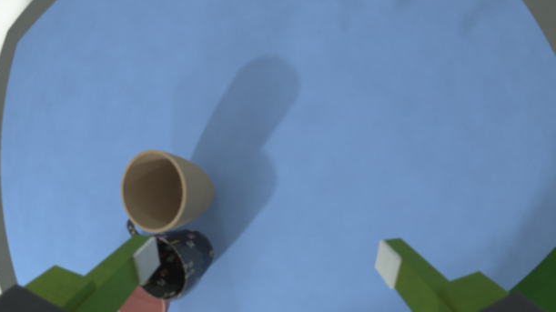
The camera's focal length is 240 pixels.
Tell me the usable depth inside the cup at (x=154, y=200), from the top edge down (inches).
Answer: 3.9
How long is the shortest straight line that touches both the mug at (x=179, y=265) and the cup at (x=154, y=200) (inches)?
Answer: 0.3
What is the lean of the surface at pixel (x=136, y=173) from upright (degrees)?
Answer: 1
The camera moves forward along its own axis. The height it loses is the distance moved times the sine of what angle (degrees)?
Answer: 80
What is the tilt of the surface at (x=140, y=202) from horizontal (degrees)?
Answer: 88
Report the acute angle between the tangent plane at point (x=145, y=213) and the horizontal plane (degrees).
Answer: 88
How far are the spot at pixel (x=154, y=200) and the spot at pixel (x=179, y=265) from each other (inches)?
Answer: 4.3
